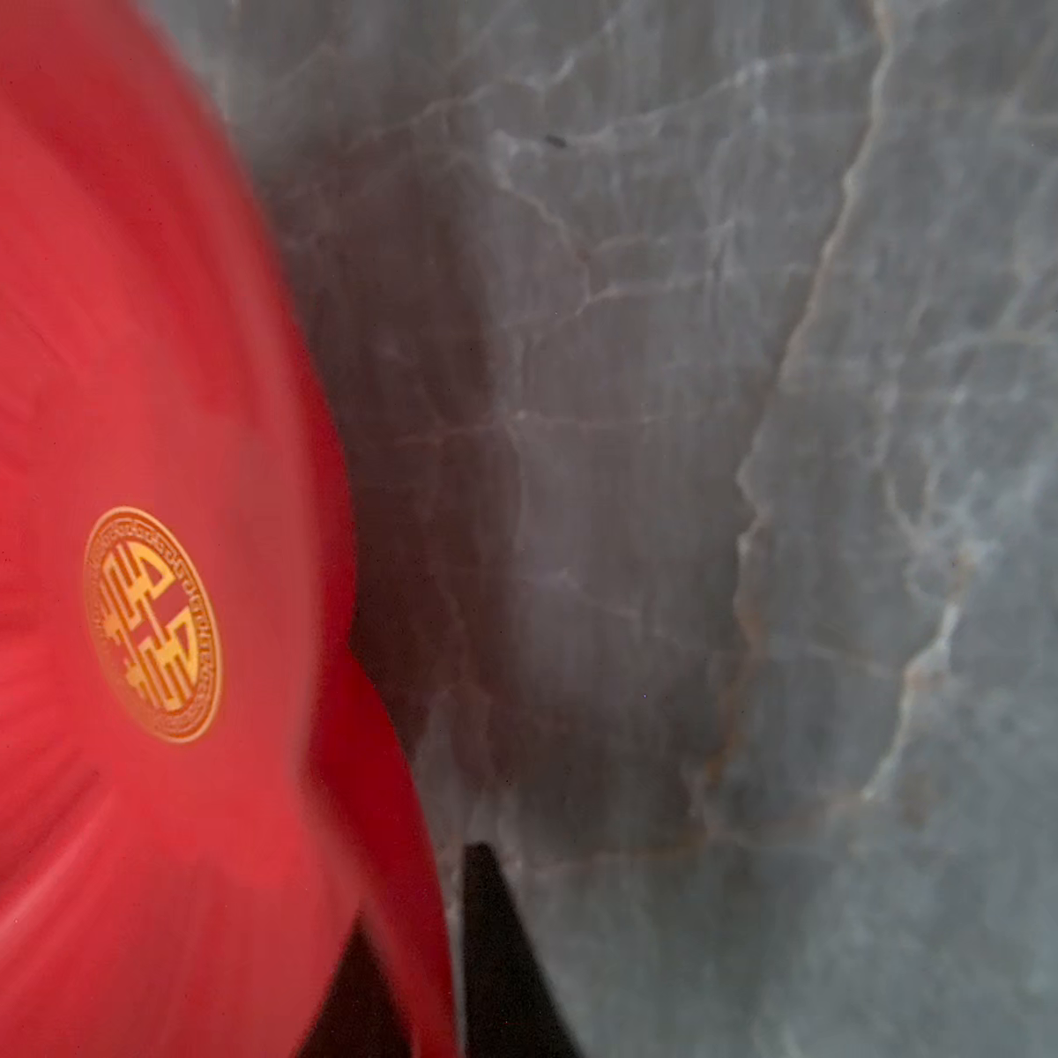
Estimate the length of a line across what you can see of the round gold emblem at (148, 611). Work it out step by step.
Physical span: about 6.0 cm
Opposite edges: (120, 507), (184, 741)
Apparent span = sqrt((184 - 120)^2 + (741 - 507)^2) = 243 px
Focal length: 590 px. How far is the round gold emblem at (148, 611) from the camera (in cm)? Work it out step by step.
Depth = focal length * physical span / apparent span = 590 * 6.0 / 243 = 14.6 cm
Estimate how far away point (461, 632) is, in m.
0.105
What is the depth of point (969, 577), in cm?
6.5
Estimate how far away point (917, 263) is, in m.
0.063
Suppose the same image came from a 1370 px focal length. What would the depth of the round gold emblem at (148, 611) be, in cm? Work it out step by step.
Depth = focal length * physical span / apparent span = 1370 * 6.0 / 243 = 33.8 cm
